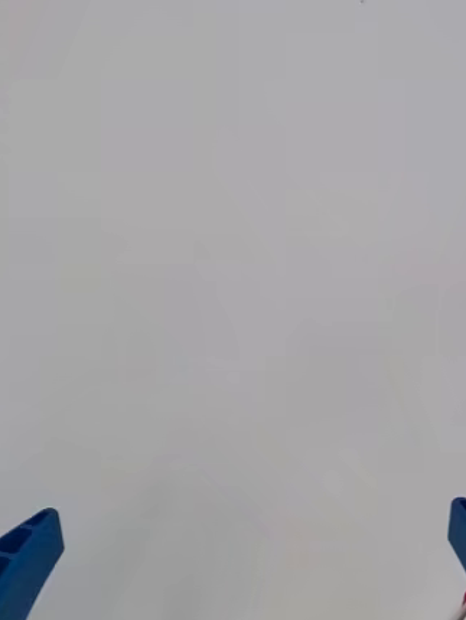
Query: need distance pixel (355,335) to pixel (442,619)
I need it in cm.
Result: Approximately 33.6 cm.
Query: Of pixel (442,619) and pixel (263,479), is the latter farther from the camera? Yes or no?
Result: No.
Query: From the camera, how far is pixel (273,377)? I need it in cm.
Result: Approximately 27.0 cm.
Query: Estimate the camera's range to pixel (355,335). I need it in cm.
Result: Approximately 30.9 cm.
